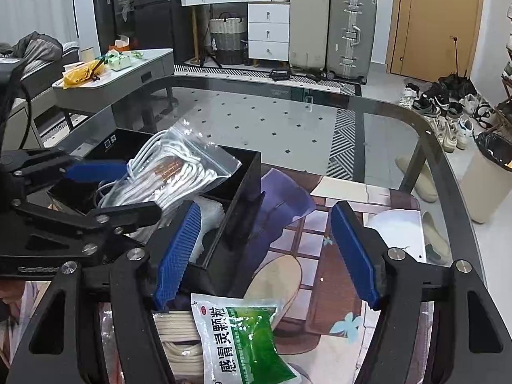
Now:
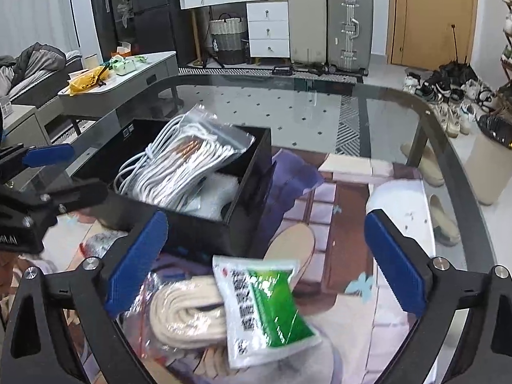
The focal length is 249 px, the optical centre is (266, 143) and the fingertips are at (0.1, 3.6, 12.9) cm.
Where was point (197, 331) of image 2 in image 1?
[175, 366]
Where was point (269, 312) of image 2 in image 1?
[248, 354]
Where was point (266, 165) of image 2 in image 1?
[255, 192]
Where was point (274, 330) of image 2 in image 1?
[253, 372]
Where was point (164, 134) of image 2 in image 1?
[146, 151]
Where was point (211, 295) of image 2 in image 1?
[188, 331]
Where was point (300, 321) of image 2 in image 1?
[280, 364]
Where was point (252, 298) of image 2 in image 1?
[231, 339]
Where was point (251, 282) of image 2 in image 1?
[231, 322]
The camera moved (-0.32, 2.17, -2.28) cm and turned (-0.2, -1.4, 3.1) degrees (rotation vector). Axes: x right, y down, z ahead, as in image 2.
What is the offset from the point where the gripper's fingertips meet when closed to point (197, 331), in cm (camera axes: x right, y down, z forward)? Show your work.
Match in image 1: (175, 366)
Lens distortion: too large to triangulate
Estimated depth ~ 12.7 cm
Right of the camera ~ -4.6 cm
Down from the camera ~ 12.6 cm
Offset = (right, down, depth) - fingertips = (-4.6, 12.6, 12.7) - (0.1, 3.6, 12.9) = (-4.7, 9.0, -0.2) cm
Would the fingertips close on that exact spot? no
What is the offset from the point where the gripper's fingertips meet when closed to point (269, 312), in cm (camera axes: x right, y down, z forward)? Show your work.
Match in image 1: (248, 354)
Lens distortion: too large to triangulate
Estimated depth ~ 13.8 cm
Right of the camera ~ 0.2 cm
Down from the camera ~ 11.3 cm
Offset = (right, down, depth) - fingertips = (0.2, 11.3, 13.8) - (0.1, 3.6, 12.9) = (0.1, 7.7, 0.9) cm
Would the fingertips close on that exact spot? no
